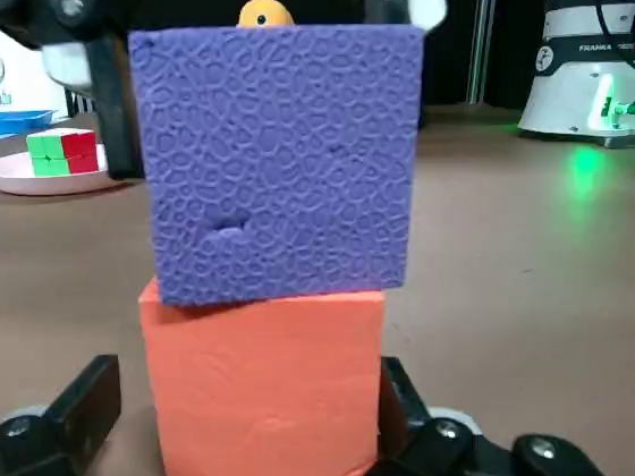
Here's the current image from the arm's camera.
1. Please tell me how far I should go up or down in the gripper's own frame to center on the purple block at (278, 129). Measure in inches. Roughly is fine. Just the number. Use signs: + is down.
-3
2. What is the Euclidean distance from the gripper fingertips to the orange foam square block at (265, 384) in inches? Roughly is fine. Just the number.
2
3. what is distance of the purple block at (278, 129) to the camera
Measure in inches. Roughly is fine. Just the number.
4
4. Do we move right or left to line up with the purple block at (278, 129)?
right
